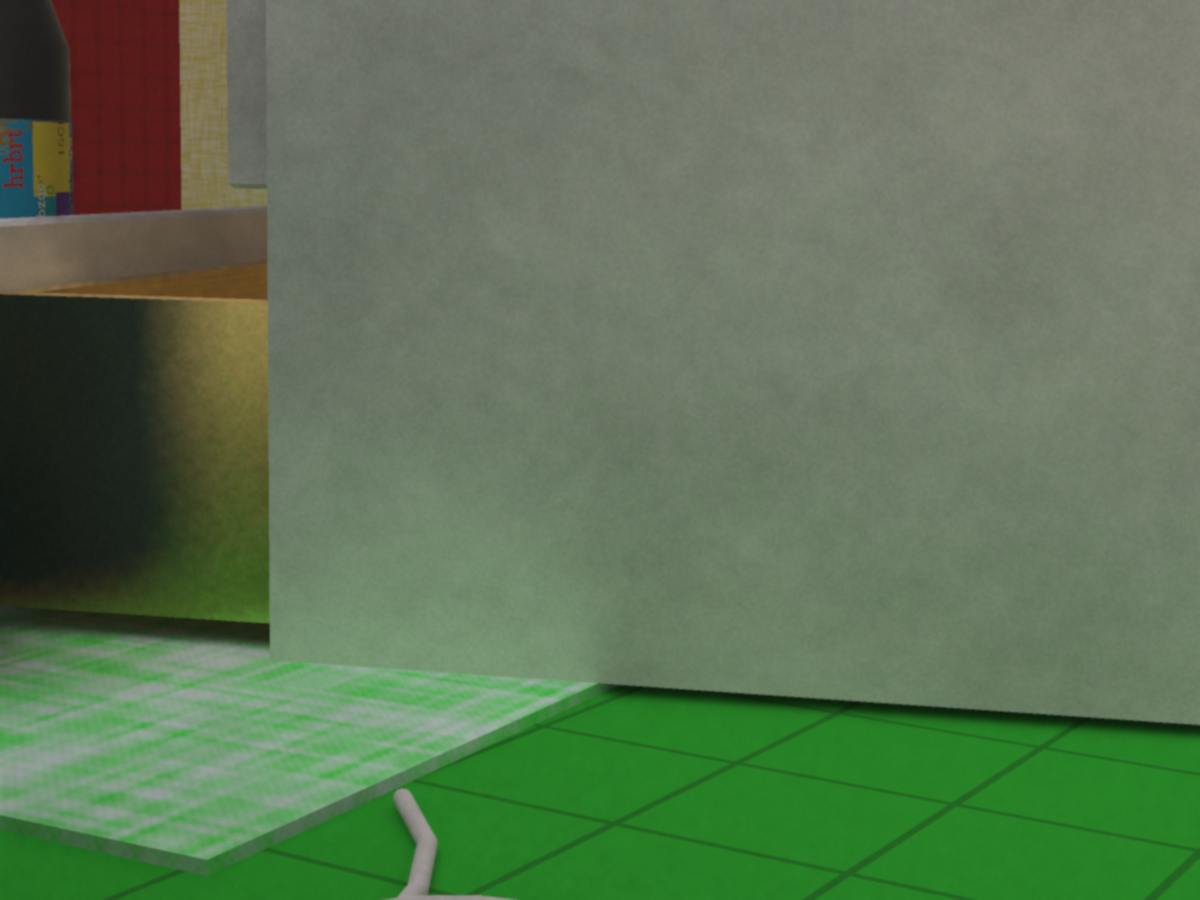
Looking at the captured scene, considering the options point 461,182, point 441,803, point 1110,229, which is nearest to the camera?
point 441,803

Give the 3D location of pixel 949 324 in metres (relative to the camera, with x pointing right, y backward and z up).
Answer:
(0.065, -0.388, 0.023)

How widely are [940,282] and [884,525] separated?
0.047 meters

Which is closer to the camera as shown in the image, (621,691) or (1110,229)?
(1110,229)

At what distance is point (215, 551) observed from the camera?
436 millimetres

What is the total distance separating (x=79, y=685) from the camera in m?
0.403

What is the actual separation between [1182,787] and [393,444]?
16.4 centimetres

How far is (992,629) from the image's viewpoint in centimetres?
39.4

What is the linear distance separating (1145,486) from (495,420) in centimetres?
12.5

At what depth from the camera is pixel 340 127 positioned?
40.7cm

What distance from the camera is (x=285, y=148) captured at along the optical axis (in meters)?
0.410

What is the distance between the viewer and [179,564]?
0.438m

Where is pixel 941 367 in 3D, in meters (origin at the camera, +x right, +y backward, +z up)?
(0.064, -0.389, 0.016)

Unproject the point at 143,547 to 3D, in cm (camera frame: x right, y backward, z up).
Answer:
(-9.7, -43.9, -2.1)

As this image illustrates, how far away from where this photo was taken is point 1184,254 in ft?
1.237

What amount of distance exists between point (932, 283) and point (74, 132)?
3.310 m

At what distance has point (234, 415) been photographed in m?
0.431

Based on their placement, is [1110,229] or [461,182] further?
[461,182]

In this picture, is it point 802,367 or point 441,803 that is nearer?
point 441,803

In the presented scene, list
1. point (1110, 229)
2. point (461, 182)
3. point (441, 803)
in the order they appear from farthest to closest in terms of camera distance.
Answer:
point (461, 182)
point (1110, 229)
point (441, 803)

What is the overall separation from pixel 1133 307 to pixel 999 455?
37 mm

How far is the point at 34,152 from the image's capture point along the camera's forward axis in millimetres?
646

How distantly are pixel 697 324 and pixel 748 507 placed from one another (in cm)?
3.7
